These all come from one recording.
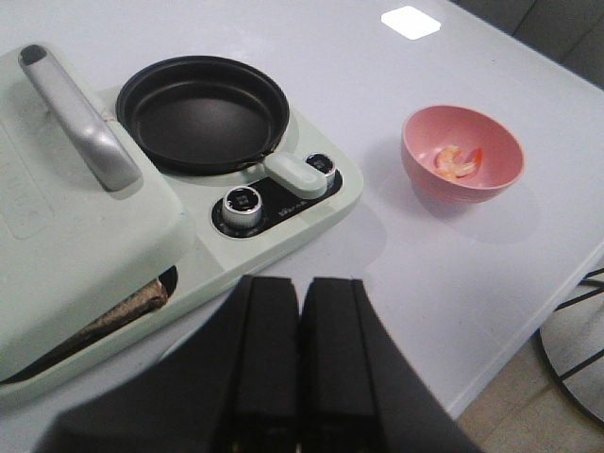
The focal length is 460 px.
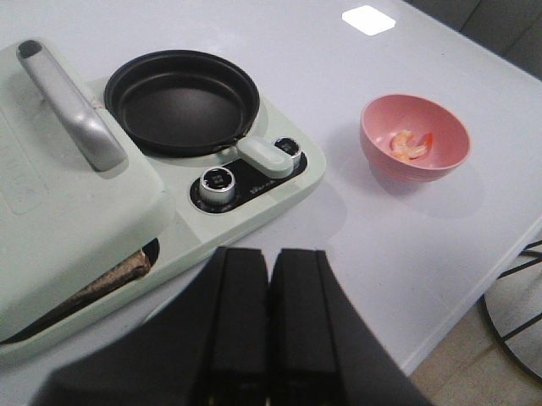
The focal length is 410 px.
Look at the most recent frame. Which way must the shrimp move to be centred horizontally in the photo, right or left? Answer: left
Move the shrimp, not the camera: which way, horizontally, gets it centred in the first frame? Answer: left
